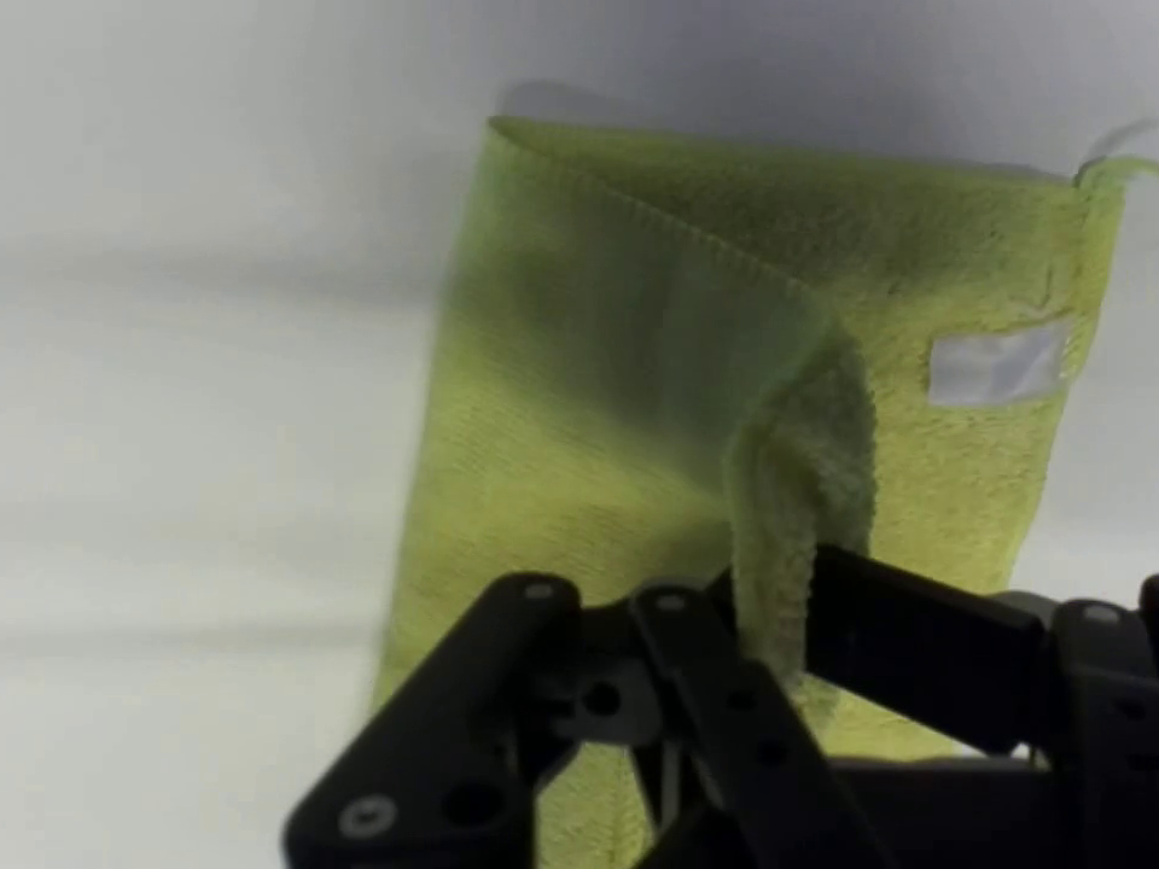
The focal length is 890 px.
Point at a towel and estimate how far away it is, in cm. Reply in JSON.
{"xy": [717, 297], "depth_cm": 18.9}
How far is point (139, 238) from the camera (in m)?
0.18
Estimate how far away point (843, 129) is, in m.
0.19
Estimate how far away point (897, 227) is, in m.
0.20
